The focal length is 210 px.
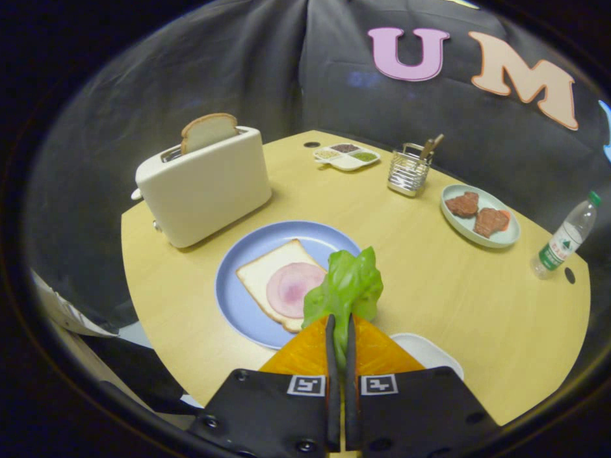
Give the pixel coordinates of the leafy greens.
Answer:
(345, 286)

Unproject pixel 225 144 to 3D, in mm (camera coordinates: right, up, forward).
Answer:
(-126, 145, 285)

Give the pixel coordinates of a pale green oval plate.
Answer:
(511, 234)

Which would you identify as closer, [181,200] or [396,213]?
[181,200]

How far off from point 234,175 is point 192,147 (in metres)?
0.095

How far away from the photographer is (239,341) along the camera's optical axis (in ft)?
0.760

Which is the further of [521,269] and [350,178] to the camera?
[350,178]

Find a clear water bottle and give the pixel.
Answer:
[566, 238]

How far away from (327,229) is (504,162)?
580mm

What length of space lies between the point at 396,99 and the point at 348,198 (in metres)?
0.479

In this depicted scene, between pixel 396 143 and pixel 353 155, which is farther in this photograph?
pixel 396 143

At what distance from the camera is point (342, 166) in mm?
508

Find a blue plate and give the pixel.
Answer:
(240, 299)

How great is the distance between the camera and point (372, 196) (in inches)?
17.17

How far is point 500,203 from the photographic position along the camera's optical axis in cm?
34.5

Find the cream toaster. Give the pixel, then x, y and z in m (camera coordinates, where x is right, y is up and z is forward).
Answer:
(205, 189), at (-0.160, 0.071, 0.307)

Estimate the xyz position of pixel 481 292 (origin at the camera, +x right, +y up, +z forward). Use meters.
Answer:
(0.271, -0.114, 0.235)

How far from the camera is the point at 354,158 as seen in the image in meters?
0.540

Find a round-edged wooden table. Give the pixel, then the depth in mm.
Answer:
(442, 299), 244 mm

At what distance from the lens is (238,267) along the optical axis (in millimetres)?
295

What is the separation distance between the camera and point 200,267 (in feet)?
1.071

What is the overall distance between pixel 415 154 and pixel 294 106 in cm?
66.7

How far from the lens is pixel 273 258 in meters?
0.288
